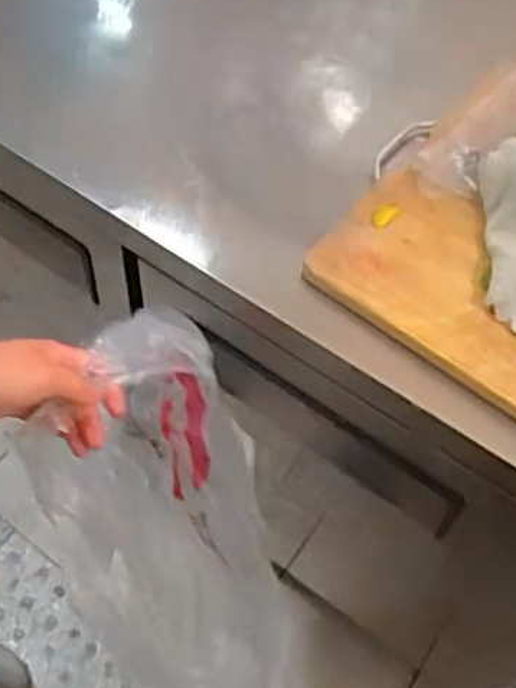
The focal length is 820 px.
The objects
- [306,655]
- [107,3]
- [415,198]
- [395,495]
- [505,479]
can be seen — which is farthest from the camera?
[306,655]

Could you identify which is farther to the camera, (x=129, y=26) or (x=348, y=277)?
(x=129, y=26)

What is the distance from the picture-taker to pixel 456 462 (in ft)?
2.194

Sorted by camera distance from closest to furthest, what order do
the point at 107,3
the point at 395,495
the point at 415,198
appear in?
the point at 415,198 → the point at 395,495 → the point at 107,3

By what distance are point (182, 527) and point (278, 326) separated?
0.265 meters

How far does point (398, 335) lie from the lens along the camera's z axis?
0.654 metres

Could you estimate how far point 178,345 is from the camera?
1.960ft

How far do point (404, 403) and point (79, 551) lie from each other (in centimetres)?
28.0

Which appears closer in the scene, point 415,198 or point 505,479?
point 505,479

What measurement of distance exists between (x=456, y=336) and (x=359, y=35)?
38.0 centimetres

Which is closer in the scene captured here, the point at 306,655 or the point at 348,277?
the point at 348,277

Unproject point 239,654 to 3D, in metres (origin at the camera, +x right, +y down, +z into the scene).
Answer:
(-0.016, 0.270, 0.732)

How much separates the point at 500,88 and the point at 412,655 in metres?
0.714

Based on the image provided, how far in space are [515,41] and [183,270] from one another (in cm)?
59.9

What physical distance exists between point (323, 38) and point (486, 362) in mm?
411

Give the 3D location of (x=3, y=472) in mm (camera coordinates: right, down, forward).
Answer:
(-429, 215, 1401)

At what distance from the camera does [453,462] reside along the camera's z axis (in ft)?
2.205

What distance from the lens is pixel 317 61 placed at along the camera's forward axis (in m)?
0.870

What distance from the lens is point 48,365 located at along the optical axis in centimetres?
52.3

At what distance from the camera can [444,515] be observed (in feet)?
2.502

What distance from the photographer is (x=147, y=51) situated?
0.947m

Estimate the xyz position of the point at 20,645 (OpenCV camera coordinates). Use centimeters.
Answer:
(-35.3, 44.8, 125.1)

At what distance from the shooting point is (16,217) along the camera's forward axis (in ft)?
2.863
